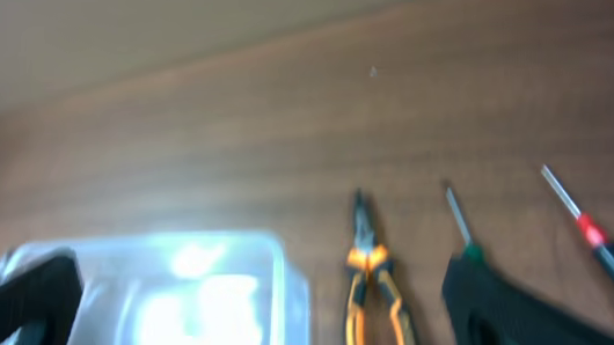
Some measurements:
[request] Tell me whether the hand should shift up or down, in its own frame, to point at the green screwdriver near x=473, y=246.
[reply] Go down.
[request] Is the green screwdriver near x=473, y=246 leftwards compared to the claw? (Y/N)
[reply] N
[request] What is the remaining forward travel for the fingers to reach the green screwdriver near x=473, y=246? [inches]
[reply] About 6.5 in along the axis.
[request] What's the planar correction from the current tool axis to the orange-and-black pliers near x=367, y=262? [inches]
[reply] Go 3.5 in right and 6.2 in down.
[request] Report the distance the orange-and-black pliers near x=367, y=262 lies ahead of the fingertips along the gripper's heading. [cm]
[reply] 17.3 cm or so.
